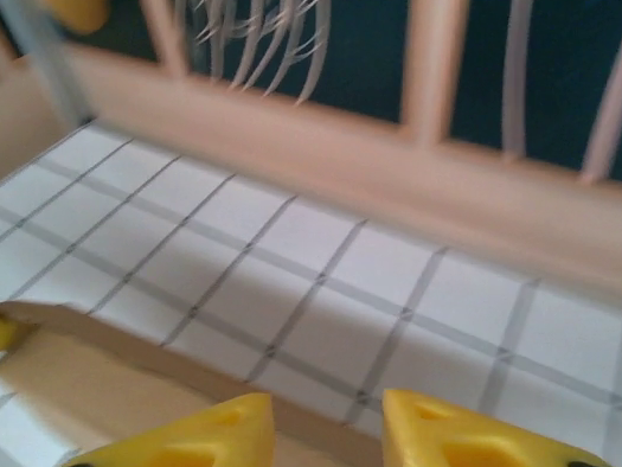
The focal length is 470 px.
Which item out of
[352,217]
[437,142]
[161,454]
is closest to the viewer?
[161,454]

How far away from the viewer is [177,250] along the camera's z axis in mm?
560

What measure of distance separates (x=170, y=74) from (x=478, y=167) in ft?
1.389

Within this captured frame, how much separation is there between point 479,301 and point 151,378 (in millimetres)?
341

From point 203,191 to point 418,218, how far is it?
0.285 metres

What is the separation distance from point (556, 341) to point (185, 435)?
1.483 ft

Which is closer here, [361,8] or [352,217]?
[361,8]

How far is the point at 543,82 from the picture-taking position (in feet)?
1.289

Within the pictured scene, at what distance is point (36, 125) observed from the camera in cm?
76.2

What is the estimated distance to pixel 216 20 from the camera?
0.538 m

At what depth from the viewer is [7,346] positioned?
0.935 ft

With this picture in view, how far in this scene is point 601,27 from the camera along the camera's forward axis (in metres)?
0.346

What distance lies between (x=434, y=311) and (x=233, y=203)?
28.9 cm

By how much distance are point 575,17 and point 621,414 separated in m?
0.326

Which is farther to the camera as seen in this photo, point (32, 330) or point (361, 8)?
point (361, 8)

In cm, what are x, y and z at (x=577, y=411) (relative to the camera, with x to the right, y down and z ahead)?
(22.9, 15.3, 39.2)

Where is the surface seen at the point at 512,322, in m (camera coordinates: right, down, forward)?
(0.199, 0.088, 0.457)

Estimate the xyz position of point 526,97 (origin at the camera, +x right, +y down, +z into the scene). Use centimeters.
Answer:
(19.0, -11.9, 40.9)

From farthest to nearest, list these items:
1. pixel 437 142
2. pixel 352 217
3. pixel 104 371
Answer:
pixel 352 217 → pixel 437 142 → pixel 104 371

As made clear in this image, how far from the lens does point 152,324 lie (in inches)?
19.32

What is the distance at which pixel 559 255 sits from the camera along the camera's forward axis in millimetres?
493

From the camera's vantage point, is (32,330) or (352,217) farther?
(352,217)

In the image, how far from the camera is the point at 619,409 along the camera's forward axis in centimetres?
39.1
